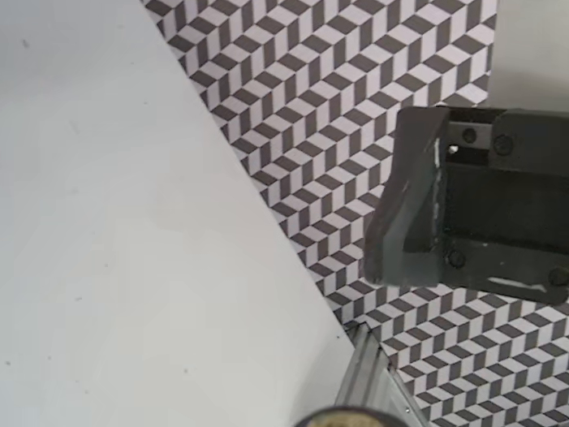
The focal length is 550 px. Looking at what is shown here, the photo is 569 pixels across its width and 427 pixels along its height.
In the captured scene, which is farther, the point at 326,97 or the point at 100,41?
the point at 326,97

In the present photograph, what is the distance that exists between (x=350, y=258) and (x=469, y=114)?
0.583 meters

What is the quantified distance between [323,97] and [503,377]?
0.461 metres

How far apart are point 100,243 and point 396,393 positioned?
507mm

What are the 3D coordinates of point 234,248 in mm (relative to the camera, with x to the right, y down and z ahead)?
(-54, 41, 636)

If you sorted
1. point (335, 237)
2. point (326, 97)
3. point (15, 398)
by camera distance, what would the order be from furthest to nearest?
point (335, 237) → point (326, 97) → point (15, 398)

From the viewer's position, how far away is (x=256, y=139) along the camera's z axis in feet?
2.473

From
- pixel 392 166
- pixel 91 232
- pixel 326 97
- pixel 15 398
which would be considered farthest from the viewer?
pixel 326 97

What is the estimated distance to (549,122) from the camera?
187 mm

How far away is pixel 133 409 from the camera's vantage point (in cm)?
42.9

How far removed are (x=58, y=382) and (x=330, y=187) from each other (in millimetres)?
447

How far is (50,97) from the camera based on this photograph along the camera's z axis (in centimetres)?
50.0

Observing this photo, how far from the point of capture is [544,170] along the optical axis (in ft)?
0.624

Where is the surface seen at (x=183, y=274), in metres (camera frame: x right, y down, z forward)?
(-0.097, 0.059, 0.546)

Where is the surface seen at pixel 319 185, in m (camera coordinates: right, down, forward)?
(0.053, -0.033, 0.752)

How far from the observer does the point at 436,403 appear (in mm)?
825

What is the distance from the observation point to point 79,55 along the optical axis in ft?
1.827

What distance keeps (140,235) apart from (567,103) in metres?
0.407

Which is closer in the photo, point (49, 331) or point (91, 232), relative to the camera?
point (49, 331)

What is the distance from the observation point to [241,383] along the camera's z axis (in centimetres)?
54.6

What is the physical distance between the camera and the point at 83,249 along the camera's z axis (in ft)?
1.510

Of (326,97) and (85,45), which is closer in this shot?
(85,45)

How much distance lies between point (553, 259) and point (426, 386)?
2.225ft
